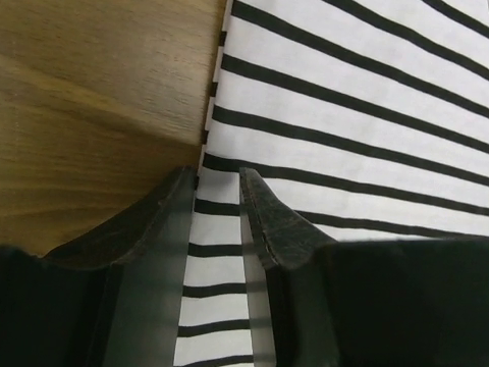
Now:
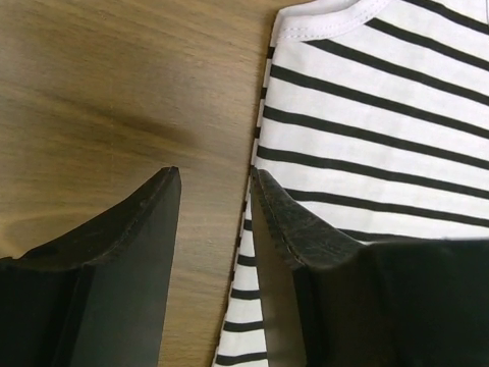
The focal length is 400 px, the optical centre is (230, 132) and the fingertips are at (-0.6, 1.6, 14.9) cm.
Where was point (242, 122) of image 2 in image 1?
[195, 75]
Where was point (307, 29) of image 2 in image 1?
out of view
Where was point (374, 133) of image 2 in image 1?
[354, 98]
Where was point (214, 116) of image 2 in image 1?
[158, 65]
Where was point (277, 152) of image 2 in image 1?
[238, 115]
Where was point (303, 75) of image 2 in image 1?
[273, 17]
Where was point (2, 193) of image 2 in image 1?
out of view
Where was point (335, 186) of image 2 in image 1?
[307, 160]
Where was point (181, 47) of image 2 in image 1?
out of view
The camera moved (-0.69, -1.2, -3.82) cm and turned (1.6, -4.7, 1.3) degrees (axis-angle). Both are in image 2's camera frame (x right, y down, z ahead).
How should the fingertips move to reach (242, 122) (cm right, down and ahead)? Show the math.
In image 1: (195, 75)
Lens distortion: small
Corrected for the turn = (195, 75) rotated by (-1.6, 4.7, -1.3) degrees = (227, 87)
Shift in y = 87 − 122 = -35 px
Pixels from centre = 87 − 132 = -45 px
Depth = (focal length × move down − pixels from centre × move ahead) ÷ shift = (400 × (-1.2) − (-45) × (-3.82)) ÷ (-35) = (-480 − 171.9) ÷ (-35) = -651.9 ÷ (-35) = 18.6 cm
Right of the camera = (x − centre x) × depth ÷ focal length = (242 − 230) × 18.6 ÷ 400 = 0.6 cm
Down from the camera = (y − centre y) × depth ÷ focal length = (122 − 132) × 18.6 ÷ 400 = -0.5 cm
Offset = (right, down, depth) − fingertips = (0.6, -0.5, 18.6) − (-0.6, 1.6, 14.9) = (1.2, -2.1, 3.7) cm
Between the fingers? no
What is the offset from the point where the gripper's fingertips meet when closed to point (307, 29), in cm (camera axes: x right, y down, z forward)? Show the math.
In image 1: out of view, so can't triangulate
Estimated depth ≈ 17.7 cm
Right of the camera = (x − centre x) × depth ÷ focal length = (307 − 230) × 17.7 ÷ 400 = 3.4 cm
Down from the camera = (y − centre y) × depth ÷ focal length = (29 − 132) × 17.7 ÷ 400 = -4.6 cm
Offset = (right, down, depth) − fingertips = (3.4, -4.6, 17.7) − (-0.6, 1.6, 14.9) = (4.0, -6.2, 2.8) cm
Between the fingers? no
